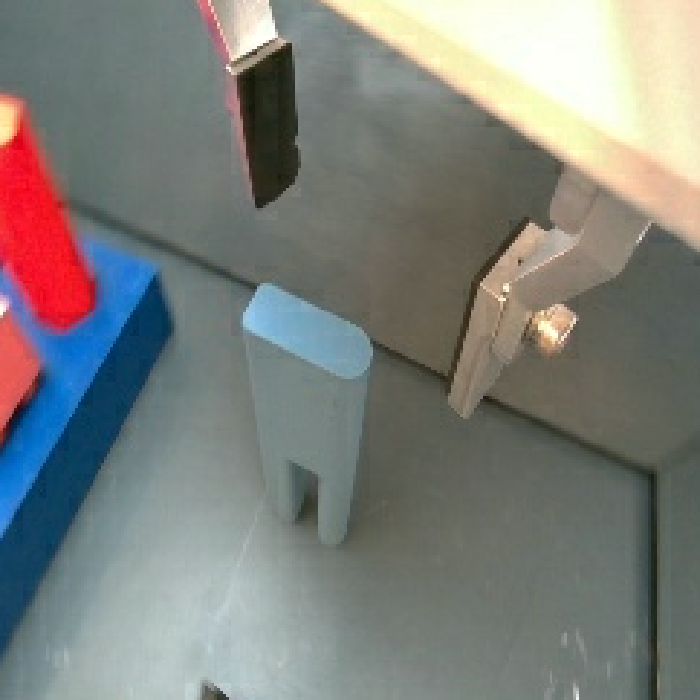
Q1. Ranking pixel 400,105 and pixel 198,229 by distance from the camera, which comes out farther?
A1. My answer is pixel 198,229.

Q2. Check which of pixel 13,212 and pixel 658,481 is farther from the camera.
A2. Pixel 658,481 is the farther one.

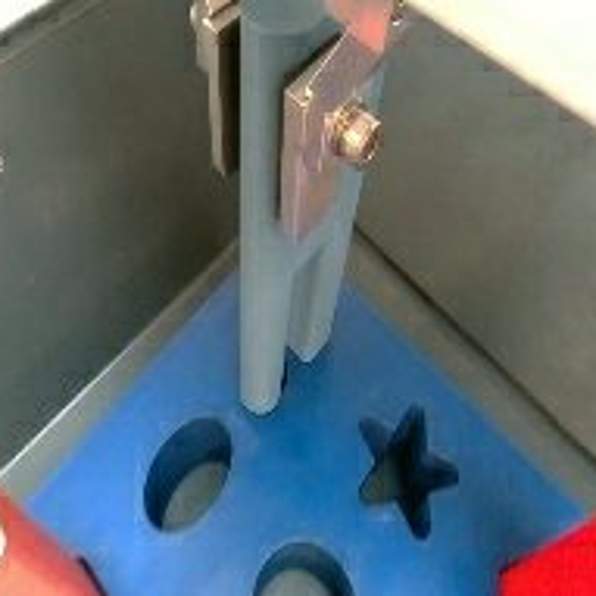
Q3. Ranking pixel 472,229 and pixel 32,304 by distance from the camera, which comes out farther?
A3. My answer is pixel 472,229.

Q4. Check which of pixel 322,538 and pixel 500,360 is farther from the camera.
A4. Pixel 500,360 is the farther one.

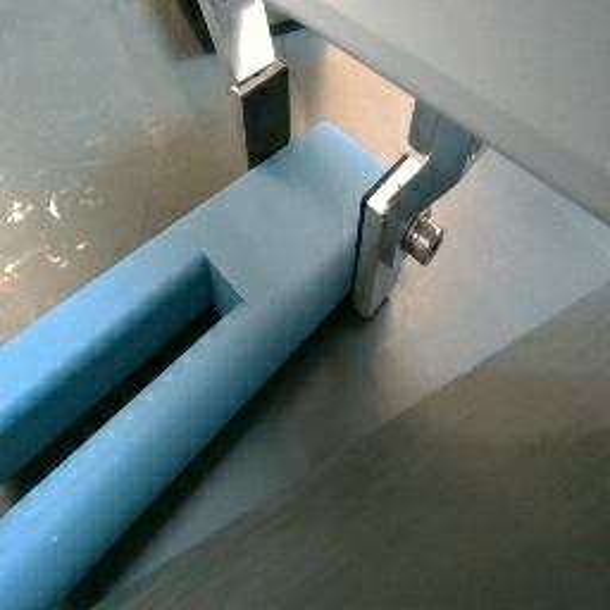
Q5. Check which of pixel 489,215 and pixel 182,284 is farther from the camera.
A5. Pixel 489,215 is the farther one.

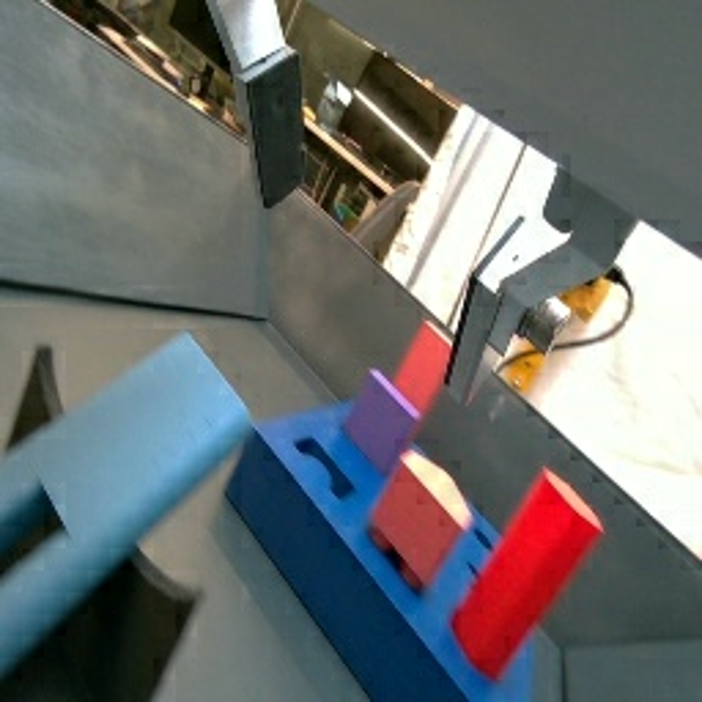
Q6. Check which of pixel 201,675 and pixel 324,401 is farther from the camera.
A6. Pixel 324,401 is the farther one.

